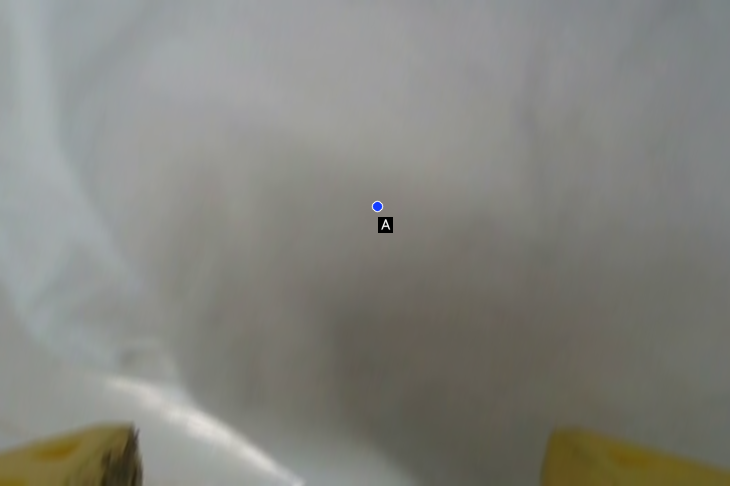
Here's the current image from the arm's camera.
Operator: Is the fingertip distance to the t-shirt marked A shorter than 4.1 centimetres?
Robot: nope
